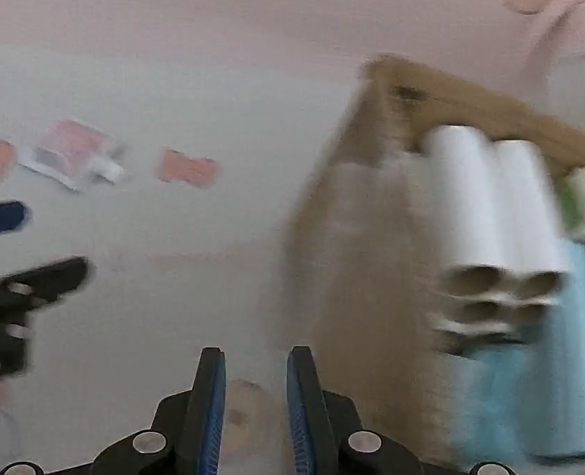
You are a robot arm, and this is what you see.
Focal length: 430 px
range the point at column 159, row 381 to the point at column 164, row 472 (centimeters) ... 20.2
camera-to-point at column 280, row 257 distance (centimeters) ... 33.3
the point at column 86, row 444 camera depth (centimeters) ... 22.0
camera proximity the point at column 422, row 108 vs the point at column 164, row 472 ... point at column 164, row 472
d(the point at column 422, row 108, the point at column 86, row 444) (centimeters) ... 29.8
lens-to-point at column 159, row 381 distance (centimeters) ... 25.5
